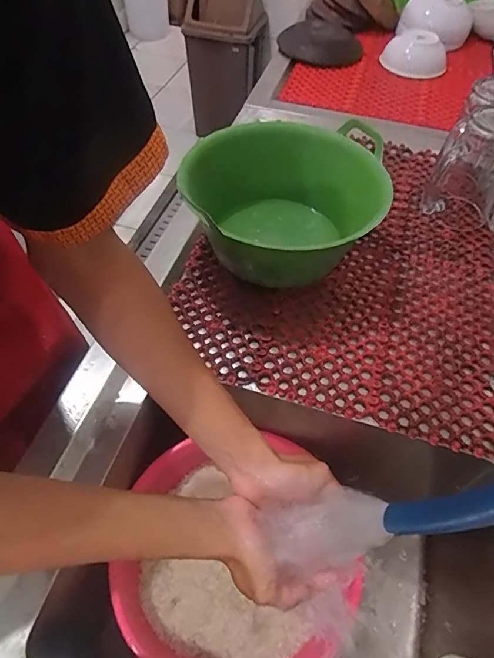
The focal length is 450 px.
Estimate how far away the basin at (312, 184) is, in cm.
61.8
